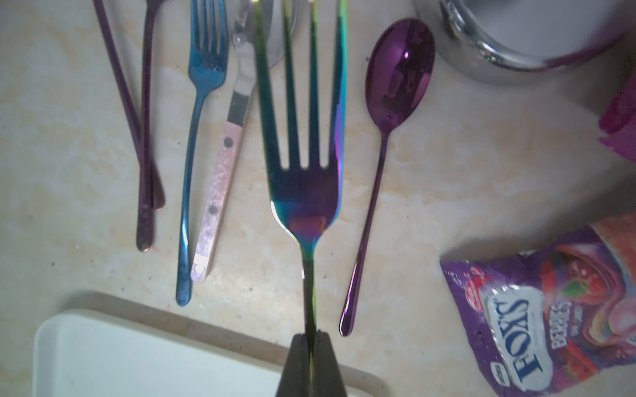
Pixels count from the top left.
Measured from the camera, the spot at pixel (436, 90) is 14.7 cm away.
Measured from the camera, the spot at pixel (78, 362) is 19.3 cm away.
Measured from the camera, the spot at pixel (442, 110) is 14.9 cm away.
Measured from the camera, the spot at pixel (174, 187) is 16.1 cm away.
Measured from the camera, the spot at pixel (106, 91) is 14.5 cm away.
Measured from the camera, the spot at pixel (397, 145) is 15.4 cm away.
